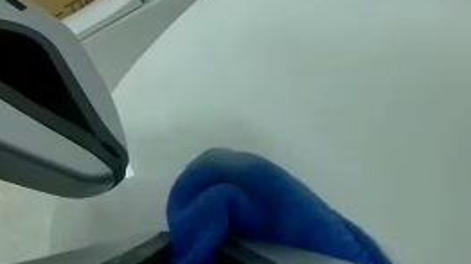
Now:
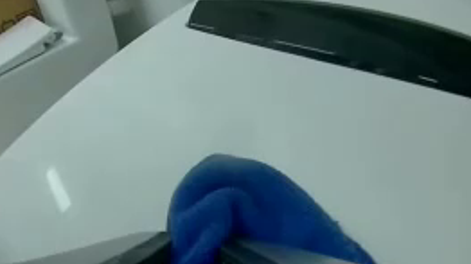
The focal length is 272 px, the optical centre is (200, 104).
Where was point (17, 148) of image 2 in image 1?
[184, 16]
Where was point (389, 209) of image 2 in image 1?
out of view
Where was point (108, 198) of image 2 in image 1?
[277, 10]
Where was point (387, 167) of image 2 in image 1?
out of view
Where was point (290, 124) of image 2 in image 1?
out of view
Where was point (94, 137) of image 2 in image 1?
out of view
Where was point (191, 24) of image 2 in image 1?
out of view
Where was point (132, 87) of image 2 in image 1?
out of view
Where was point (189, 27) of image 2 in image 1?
out of view
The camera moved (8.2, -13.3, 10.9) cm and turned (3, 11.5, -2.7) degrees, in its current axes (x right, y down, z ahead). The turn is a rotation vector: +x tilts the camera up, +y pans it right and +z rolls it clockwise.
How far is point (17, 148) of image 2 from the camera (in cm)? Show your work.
In image 1: (184, 16)
Lens distortion: too large to triangulate
Depth by eye ≈ 21.4 cm
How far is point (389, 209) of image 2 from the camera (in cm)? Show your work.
In image 1: out of view, so can't triangulate
Depth by eye ≈ 11.2 cm
